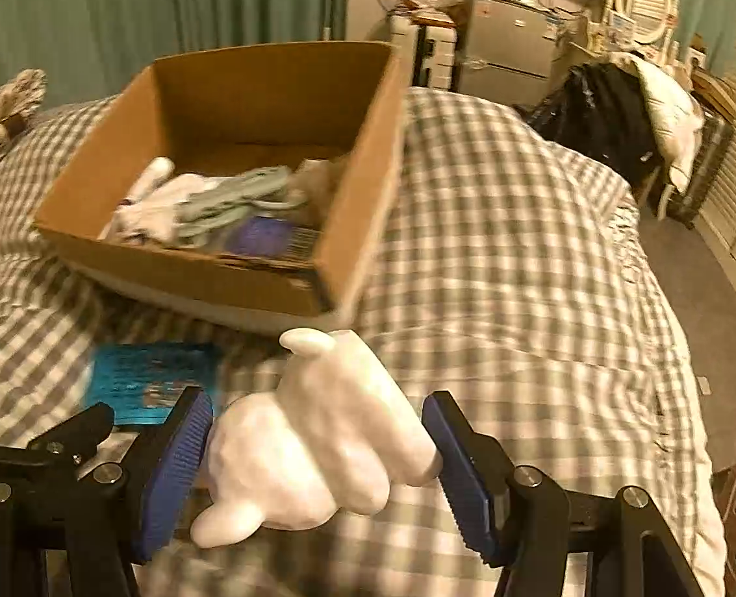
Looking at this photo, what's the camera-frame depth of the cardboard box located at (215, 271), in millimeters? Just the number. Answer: 187
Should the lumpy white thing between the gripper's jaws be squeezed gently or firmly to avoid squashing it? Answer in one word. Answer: Gently
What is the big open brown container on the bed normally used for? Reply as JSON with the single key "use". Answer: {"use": "storing or shipping things"}
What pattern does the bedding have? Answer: A checked gingham pattern
